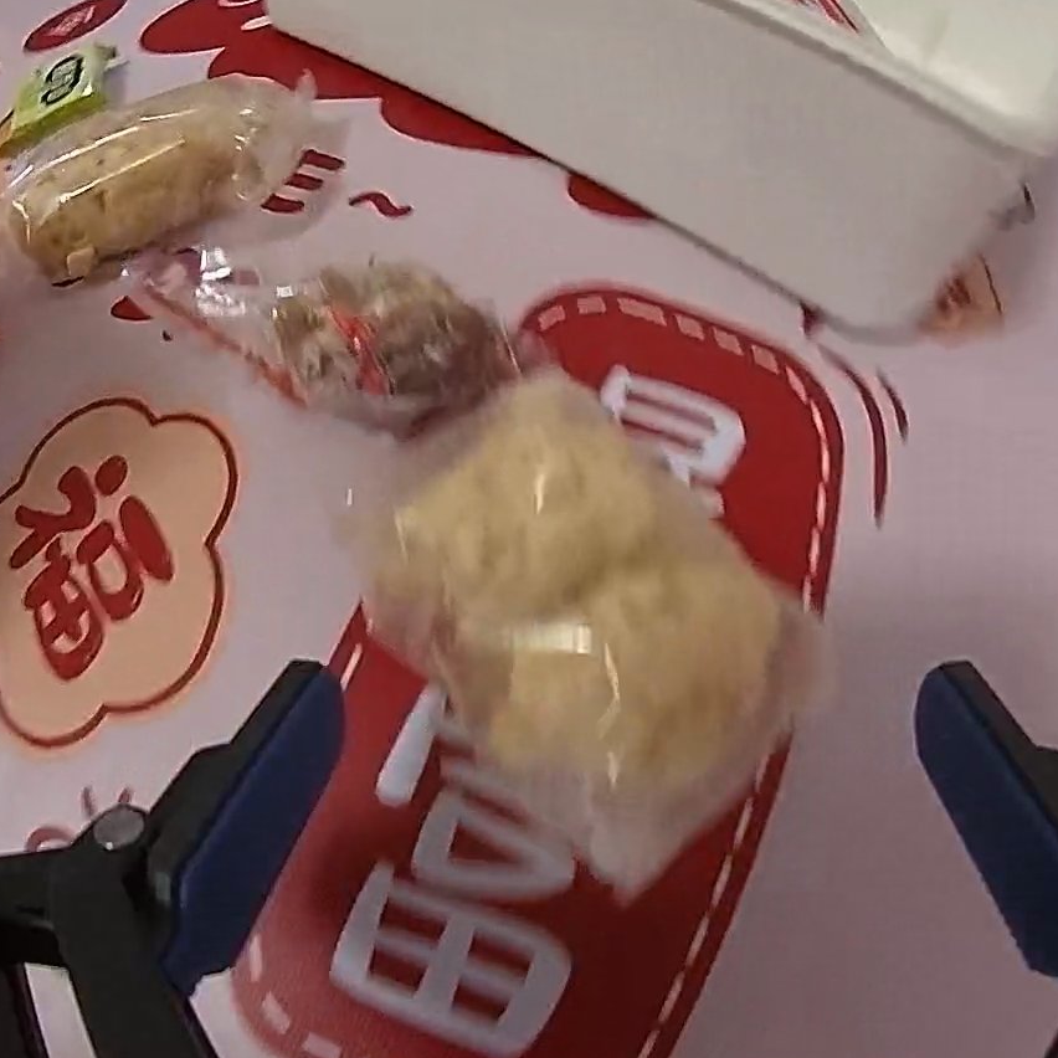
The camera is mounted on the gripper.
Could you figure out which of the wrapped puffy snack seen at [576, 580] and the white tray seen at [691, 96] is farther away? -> The white tray.
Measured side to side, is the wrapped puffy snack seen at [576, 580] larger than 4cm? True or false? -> True.
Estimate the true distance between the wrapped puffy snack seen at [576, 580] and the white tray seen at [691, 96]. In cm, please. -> 13.0cm.
